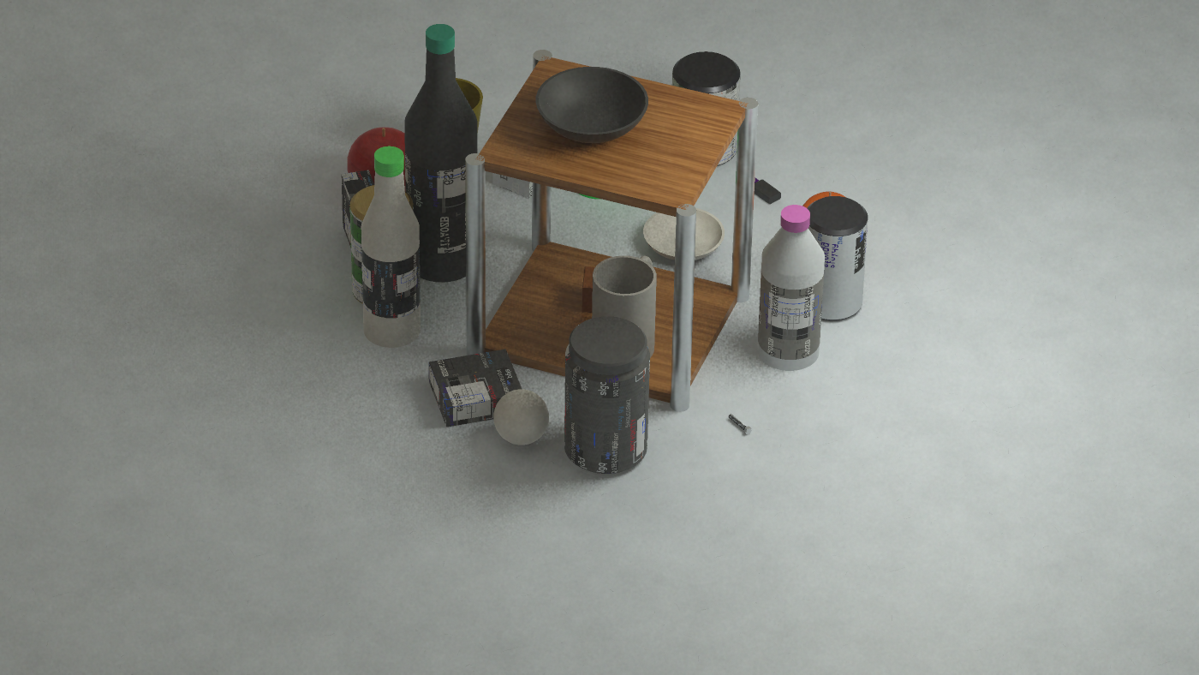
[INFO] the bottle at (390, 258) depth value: 4.8 meters
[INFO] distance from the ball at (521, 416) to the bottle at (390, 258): 0.2 meters
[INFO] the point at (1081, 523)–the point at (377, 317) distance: 0.8 meters
